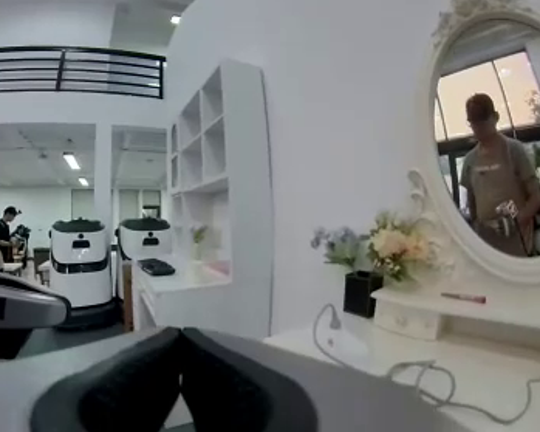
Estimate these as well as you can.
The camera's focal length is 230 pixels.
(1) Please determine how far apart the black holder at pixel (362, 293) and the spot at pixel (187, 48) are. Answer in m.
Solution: 2.85 metres
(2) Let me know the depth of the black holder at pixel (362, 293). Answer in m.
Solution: 0.74 metres
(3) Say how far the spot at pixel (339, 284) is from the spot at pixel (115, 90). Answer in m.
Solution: 3.58 metres
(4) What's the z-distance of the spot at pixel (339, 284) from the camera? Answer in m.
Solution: 0.96 metres
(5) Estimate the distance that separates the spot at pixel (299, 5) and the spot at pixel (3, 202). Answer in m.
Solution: 6.99 metres
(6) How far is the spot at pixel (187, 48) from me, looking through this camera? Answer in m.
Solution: 2.23 metres
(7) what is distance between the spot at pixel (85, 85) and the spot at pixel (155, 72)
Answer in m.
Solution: 1.11 metres
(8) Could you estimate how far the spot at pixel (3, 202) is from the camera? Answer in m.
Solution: 3.26 metres
